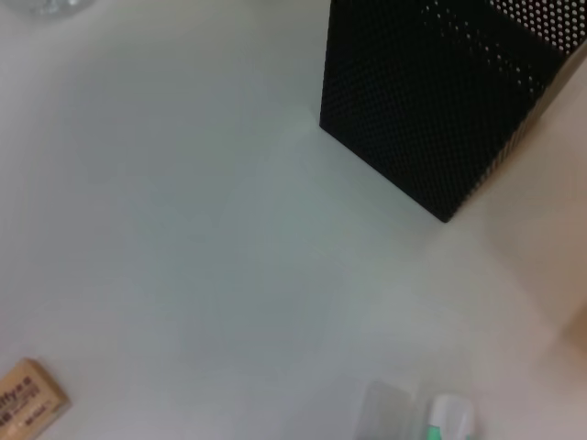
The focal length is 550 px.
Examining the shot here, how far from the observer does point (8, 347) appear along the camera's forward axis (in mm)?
212

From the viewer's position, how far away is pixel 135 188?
9.30 inches

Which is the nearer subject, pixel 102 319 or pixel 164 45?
pixel 102 319

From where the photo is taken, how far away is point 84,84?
0.836 feet

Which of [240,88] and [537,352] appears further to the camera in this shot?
[240,88]

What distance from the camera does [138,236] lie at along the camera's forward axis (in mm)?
228

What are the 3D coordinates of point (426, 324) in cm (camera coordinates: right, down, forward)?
(4.9, 4.0, 21.6)

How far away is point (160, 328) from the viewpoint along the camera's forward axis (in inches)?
8.45

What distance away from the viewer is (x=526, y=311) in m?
0.219

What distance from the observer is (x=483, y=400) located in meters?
0.206

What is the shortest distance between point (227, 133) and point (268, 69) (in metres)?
0.039

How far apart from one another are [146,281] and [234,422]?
6.4cm

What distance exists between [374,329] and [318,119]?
96mm

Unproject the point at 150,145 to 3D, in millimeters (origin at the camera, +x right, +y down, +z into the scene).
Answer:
(-65, -33, 244)

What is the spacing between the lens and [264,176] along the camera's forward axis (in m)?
0.239

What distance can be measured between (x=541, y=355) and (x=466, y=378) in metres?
0.031

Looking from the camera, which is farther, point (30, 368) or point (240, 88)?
point (240, 88)

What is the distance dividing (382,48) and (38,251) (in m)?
0.155

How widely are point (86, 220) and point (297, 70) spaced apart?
4.54 inches

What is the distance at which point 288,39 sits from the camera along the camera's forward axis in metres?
0.265

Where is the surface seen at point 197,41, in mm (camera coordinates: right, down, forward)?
(-48, -85, 264)
